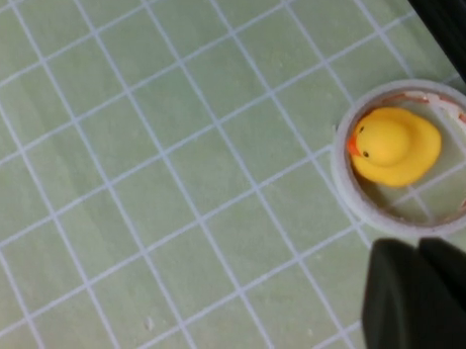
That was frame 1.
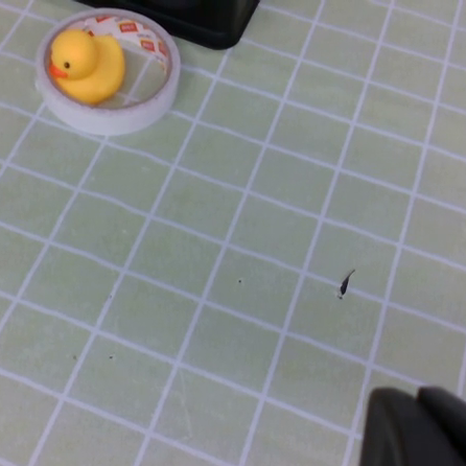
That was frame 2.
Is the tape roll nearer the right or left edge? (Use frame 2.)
left
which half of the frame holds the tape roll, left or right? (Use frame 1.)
right
